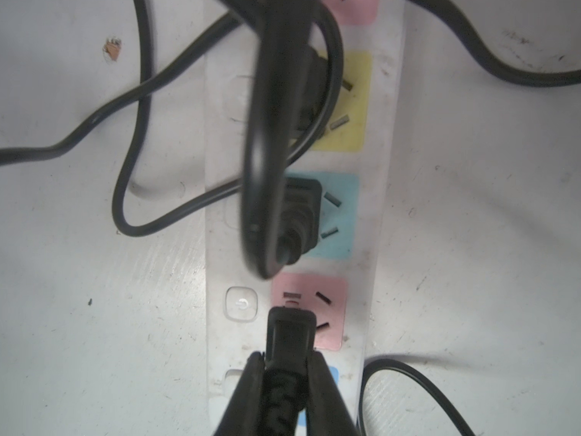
Q: in the gripper's own frame, how should the end effector translate to align with the power strip near <223, 262>?
[A] 1.0 inches right, then 0.5 inches up [B] 1.0 inches left, then 0.5 inches up

B

If we only count the gripper's forward direction, how far is the power strip near <223, 262> from the fingertips?
[A] 0.3 inches [B] 0.9 inches [C] 0.5 inches [D] 1.5 inches

D

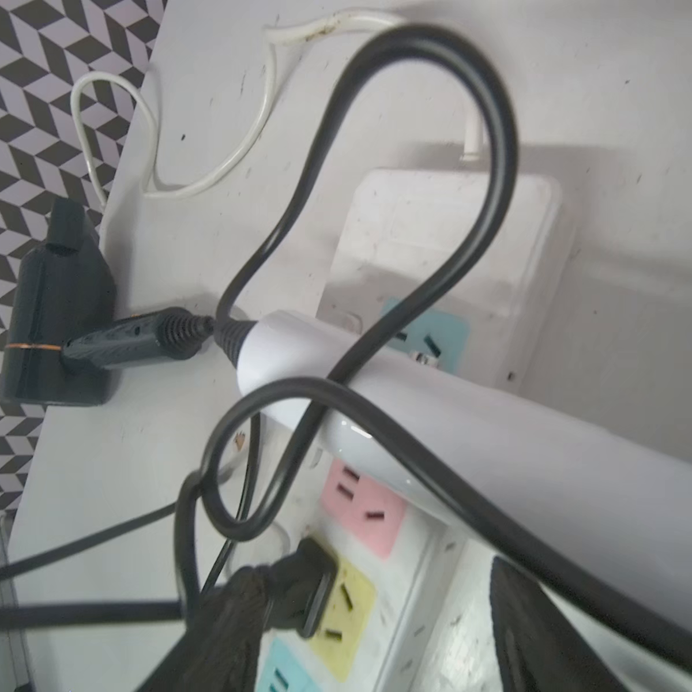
Q: in the gripper's own frame, how should the end effector translate to align with the black plug near <304, 589>?
[A] 0.7 inches left, then 1.5 inches up [B] 0.7 inches left, then 1.5 inches down

B

If we only count the gripper's forward direction, how far is the black plug near <304, 589> from the fingertips?
[A] 5.4 inches [B] 1.7 inches [C] 0.9 inches [D] 3.0 inches

C

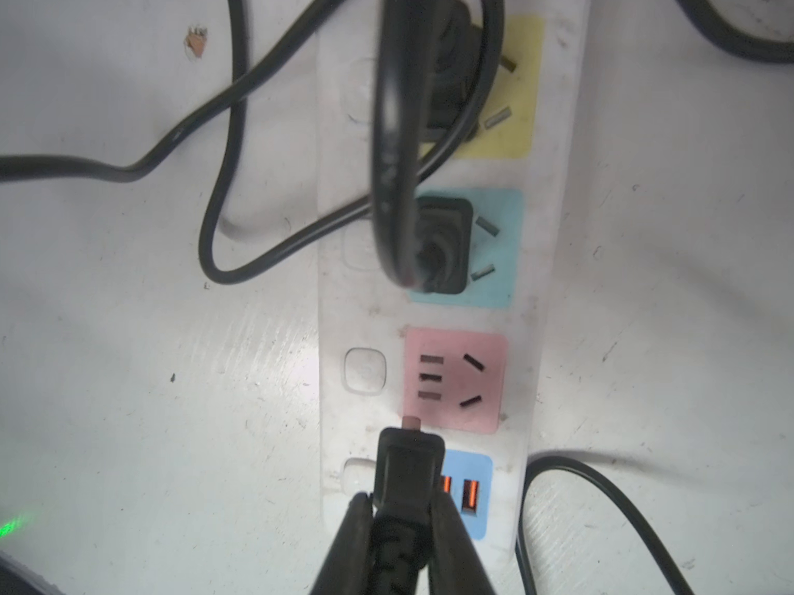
Q: in the gripper's own frame, how should the end effector translate to align with the teal socket near <502, 250>?
[A] 1.4 inches left, then 2.1 inches down [B] 1.4 inches right, then 2.1 inches down [C] 1.4 inches left, then 2.1 inches up [D] 1.4 inches right, then 2.1 inches up

D

If we only count the gripper's forward direction, how far is the teal socket near <502, 250> from the fingertips?
[A] 1.8 inches [B] 1.1 inches

A

